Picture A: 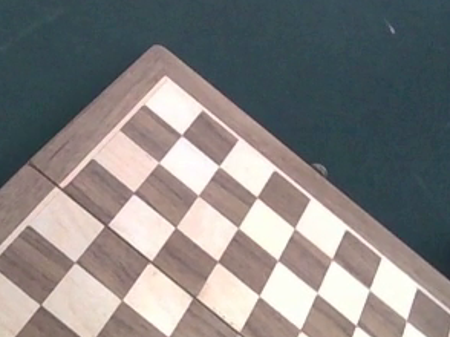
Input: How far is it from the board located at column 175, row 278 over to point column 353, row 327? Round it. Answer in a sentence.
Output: The distance from the board located at column 175, row 278 to point column 353, row 327 is 12cm.
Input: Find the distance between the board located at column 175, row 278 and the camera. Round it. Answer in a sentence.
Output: The board located at column 175, row 278 lies at roughly 32cm from the camera.
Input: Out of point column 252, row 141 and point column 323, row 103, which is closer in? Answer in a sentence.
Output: When point column 252, row 141 and point column 323, row 103 are compared by distance to the camera, the closer is point column 252, row 141.
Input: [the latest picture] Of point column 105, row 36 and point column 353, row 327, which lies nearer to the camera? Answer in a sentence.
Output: For point column 105, row 36 versus point column 353, row 327, closer to the camera is point column 353, row 327.
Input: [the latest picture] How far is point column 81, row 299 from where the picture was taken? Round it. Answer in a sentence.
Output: The distance from the camera to point column 81, row 299 is 29cm.
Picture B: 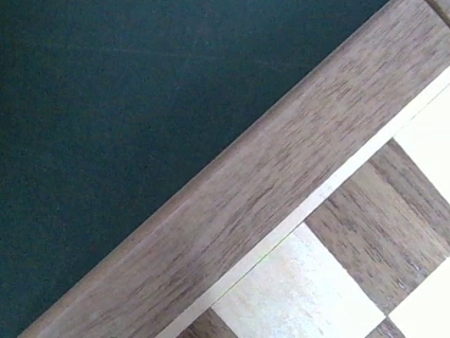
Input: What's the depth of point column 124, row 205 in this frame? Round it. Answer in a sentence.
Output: From the lens, point column 124, row 205 is about 13cm away.
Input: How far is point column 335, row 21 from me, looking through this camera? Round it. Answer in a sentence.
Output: Along the camera's viewing axis, point column 335, row 21 is 15cm out.
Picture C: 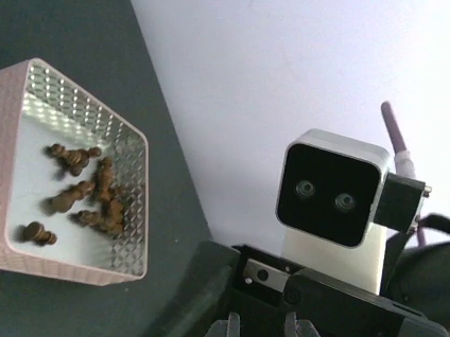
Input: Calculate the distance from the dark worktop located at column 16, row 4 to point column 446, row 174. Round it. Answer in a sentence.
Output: The distance separating the dark worktop located at column 16, row 4 and point column 446, row 174 is roughly 60cm.
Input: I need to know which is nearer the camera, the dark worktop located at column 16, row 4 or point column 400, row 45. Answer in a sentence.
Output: Comparing the dark worktop located at column 16, row 4 and point column 400, row 45, the smaller distance from the camera belongs to the dark worktop located at column 16, row 4.
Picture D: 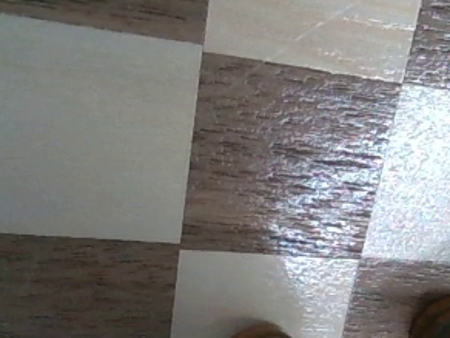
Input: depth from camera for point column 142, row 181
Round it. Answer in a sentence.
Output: The camera sees point column 142, row 181 at a depth of 9cm.
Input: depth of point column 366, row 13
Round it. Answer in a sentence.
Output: The distance between the lens and point column 366, row 13 is 9cm.
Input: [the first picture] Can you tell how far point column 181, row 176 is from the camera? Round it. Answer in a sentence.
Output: The z-distance from the camera to point column 181, row 176 is 36cm.
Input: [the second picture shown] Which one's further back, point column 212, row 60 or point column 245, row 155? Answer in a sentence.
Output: Checking point column 212, row 60 against point column 245, row 155, the farther from the camera turns out to be point column 212, row 60.
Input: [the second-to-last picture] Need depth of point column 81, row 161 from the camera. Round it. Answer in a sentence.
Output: Point column 81, row 161 is at a depth of 44cm.
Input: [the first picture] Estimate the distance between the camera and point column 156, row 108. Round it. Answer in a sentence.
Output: Measured from the camera, point column 156, row 108 is 38cm away.
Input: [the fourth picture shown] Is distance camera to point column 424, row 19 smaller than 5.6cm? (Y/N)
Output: N
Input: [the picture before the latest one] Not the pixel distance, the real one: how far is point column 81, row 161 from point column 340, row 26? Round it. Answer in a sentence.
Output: The distance from point column 81, row 161 to point column 340, row 26 is 42cm.
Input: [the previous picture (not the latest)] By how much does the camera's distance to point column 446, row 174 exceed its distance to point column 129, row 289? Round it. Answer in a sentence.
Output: The camera's distance to point column 446, row 174 is greater than its distance to point column 129, row 289 by 14cm.
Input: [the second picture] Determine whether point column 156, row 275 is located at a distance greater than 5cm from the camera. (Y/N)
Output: Y
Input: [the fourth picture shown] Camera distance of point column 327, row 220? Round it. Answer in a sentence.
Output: The distance between the camera and point column 327, row 220 comes out to 10cm.
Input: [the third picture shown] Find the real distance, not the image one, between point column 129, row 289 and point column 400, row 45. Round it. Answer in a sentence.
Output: Point column 129, row 289 and point column 400, row 45 are 50cm apart.
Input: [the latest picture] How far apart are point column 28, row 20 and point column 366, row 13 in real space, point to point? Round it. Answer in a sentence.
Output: The vector from point column 28, row 20 to point column 366, row 13 has a length of 5cm.
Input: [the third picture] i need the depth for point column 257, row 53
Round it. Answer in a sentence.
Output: Relative to the camera, point column 257, row 53 sits at a depth of 67cm.
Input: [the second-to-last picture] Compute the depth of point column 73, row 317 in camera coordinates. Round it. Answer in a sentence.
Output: Relative to the camera, point column 73, row 317 sits at a depth of 40cm.
